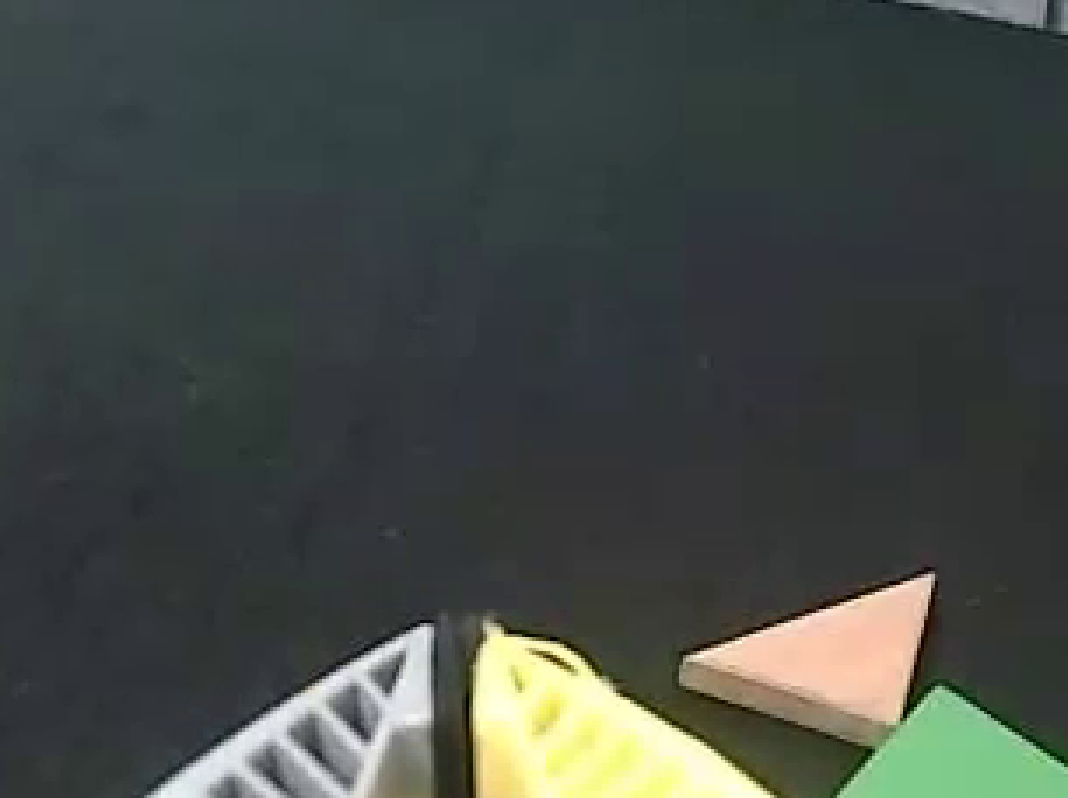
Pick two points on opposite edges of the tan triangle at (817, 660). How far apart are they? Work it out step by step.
Physical span ~ 2.0 cm
Opposite edges: (803, 617), (844, 740)
Span in the image = sqrt((844 - 803)**2 + (740 - 617)**2) = 130 px
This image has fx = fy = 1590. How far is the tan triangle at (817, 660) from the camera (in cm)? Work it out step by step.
Distance = focal length * physical span / span in the image = 1590 * 2.0 / 130 = 24.5 cm
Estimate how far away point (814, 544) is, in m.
0.27
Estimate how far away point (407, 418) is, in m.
0.29
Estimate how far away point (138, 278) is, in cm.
31.2
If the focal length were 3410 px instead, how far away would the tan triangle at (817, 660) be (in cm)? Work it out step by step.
Distance = focal length * physical span / span in the image = 3410 * 2.0 / 130 = 52.5 cm
